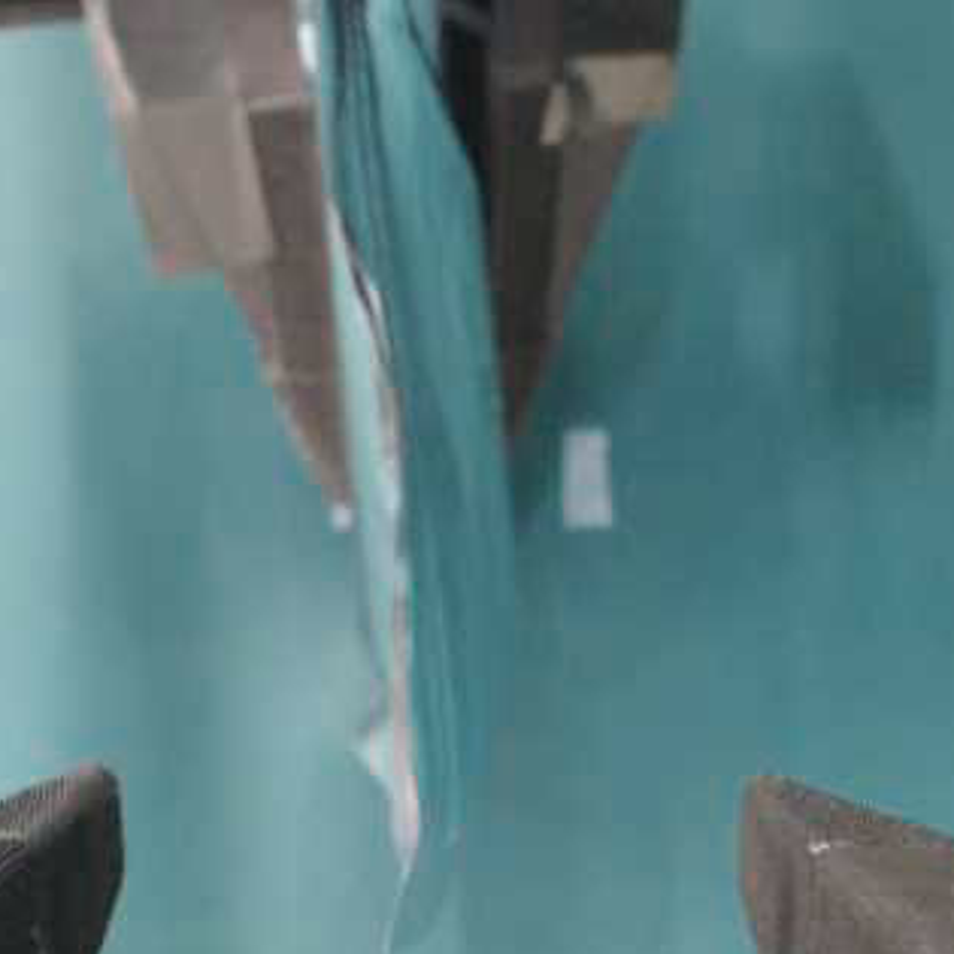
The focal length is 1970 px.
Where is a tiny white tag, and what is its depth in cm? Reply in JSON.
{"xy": [583, 446], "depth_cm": 36.9}
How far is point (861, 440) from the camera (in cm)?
37.4
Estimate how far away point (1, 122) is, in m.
0.357
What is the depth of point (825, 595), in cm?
37.5
